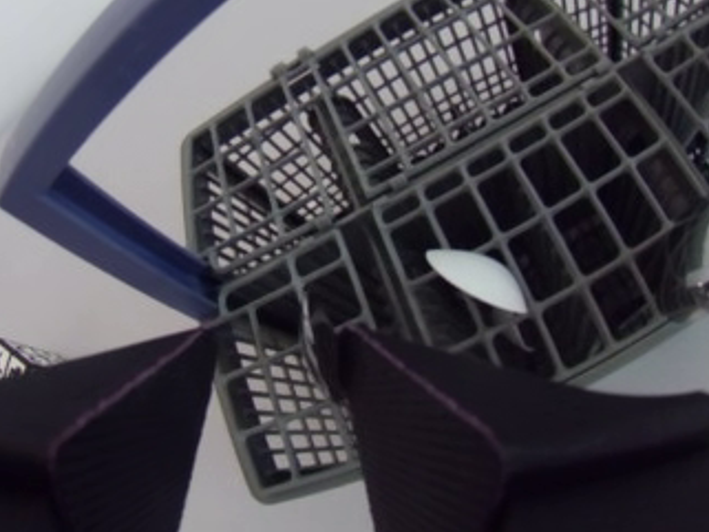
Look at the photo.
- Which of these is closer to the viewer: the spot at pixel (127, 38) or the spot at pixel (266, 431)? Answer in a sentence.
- The spot at pixel (127, 38) is closer.
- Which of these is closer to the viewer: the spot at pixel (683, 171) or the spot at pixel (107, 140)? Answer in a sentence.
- The spot at pixel (683, 171) is closer.
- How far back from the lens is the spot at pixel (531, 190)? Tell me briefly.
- 131 mm, roughly.
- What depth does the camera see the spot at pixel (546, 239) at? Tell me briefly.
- About 129 mm from the camera.
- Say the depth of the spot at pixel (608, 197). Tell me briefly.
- Roughly 127 mm from the viewpoint.
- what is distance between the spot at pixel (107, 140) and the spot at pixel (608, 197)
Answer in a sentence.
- That's roughly 441 mm.
